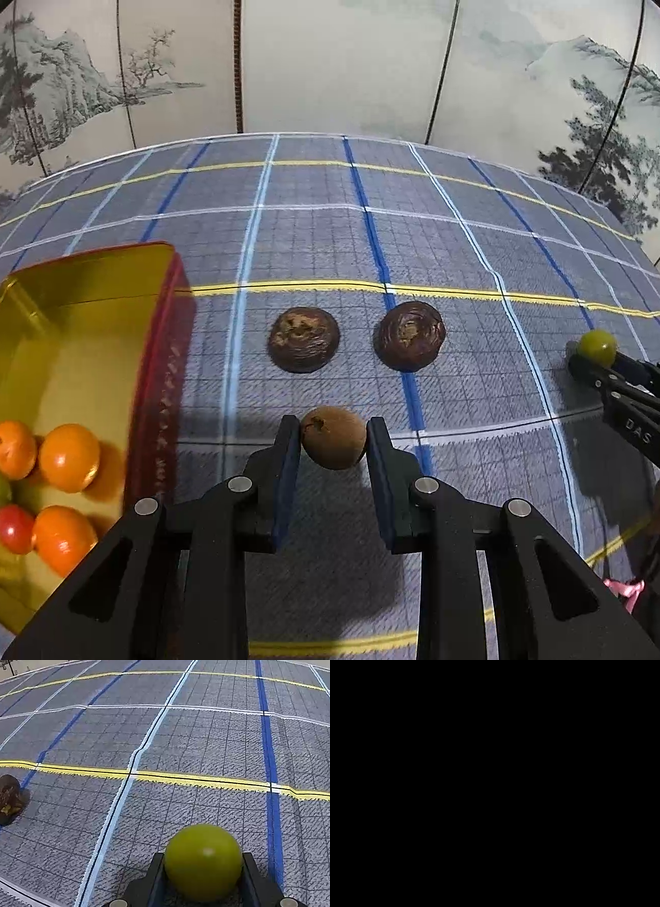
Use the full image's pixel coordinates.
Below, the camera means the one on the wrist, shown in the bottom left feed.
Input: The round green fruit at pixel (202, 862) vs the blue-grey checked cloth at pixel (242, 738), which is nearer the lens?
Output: The round green fruit
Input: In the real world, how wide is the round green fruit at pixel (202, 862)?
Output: ~0.035 m
